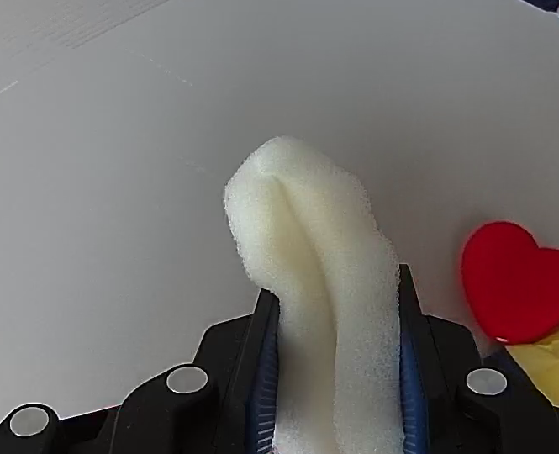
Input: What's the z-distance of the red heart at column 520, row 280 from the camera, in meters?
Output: ~0.166 meters
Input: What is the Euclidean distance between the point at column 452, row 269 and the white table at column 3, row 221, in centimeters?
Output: ~18.3 centimeters
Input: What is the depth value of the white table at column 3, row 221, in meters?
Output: ~0.195 meters
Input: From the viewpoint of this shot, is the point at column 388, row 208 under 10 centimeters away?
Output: nope
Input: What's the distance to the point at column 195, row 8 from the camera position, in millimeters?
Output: ~298 millimeters
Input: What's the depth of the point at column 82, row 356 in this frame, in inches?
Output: ~6.5 inches
